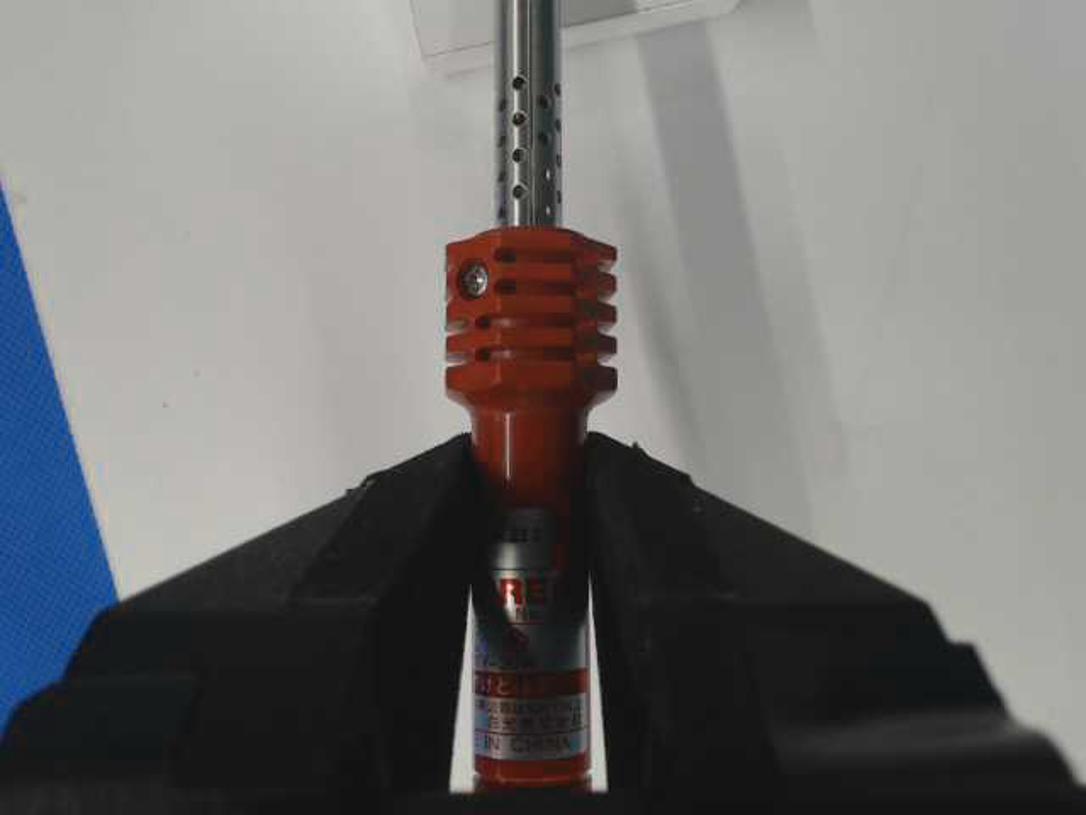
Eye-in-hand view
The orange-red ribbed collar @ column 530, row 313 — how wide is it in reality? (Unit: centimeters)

About 2.3 cm across.

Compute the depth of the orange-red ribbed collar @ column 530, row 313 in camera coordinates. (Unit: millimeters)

144 mm from the camera.

